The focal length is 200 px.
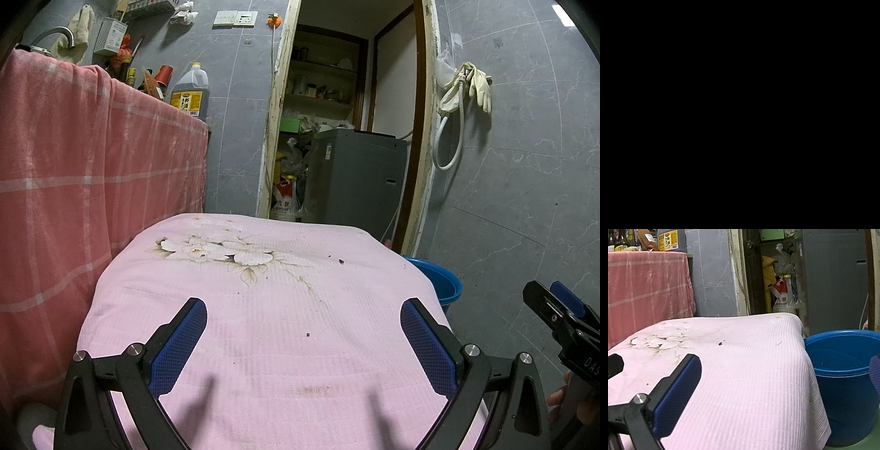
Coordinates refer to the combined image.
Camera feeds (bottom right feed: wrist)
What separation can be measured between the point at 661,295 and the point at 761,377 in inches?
22.56

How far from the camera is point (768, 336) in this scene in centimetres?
36.9

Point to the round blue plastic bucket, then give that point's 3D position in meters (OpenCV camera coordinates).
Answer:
(847, 385), at (0.201, 0.102, 0.350)

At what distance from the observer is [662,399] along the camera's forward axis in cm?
7.7

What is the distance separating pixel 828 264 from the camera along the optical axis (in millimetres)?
1105

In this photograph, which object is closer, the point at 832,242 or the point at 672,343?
the point at 672,343

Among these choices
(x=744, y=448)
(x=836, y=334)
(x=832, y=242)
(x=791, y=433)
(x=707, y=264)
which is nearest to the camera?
(x=744, y=448)

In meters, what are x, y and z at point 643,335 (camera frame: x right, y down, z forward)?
(-0.268, 0.002, 0.476)

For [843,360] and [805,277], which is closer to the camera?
[843,360]

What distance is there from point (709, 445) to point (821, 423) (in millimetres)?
222

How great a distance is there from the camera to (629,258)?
1.603 ft

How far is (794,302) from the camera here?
179.7 centimetres

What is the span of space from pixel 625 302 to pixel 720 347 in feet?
1.217

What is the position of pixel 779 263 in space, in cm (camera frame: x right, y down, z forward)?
(33.7, -73.6, 177.3)

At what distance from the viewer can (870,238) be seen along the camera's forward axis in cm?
74.0

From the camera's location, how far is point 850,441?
0.438 m

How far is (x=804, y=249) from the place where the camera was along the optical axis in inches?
43.06

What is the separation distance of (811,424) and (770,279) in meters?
1.665
